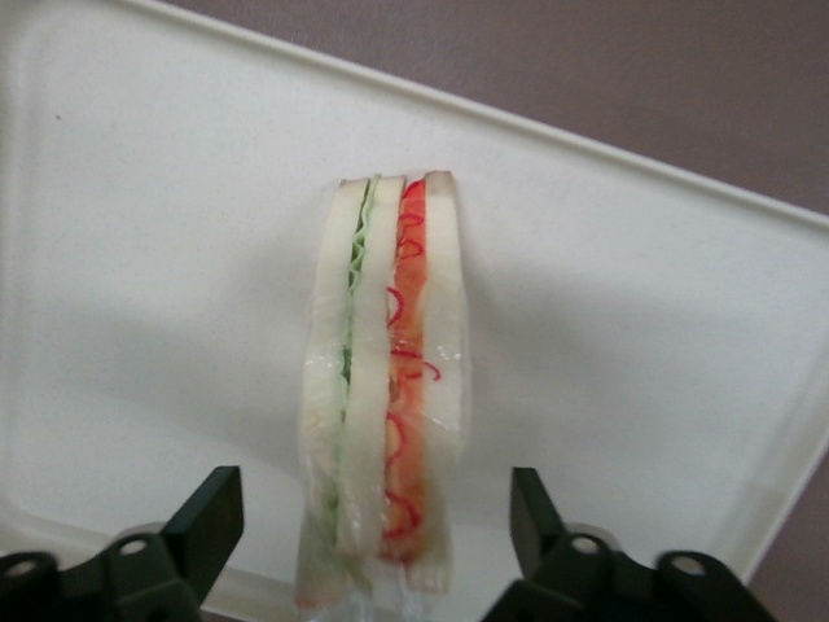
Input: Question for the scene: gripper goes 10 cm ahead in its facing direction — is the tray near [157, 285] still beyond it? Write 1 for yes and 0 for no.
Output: 0
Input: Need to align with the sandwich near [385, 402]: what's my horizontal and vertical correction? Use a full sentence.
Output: Lining up the fingers on the sandwich near [385, 402] means moving them 0.2 cm to the right and 2.8 cm up.
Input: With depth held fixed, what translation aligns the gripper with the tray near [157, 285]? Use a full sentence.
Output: Relative to where the gripper currently aims, the tray near [157, 285] lies 10.3 cm to the left and 5.6 cm up.
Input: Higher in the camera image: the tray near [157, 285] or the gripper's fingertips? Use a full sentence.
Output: In the camera image, the tray near [157, 285] appears higher than the gripper's fingertips.
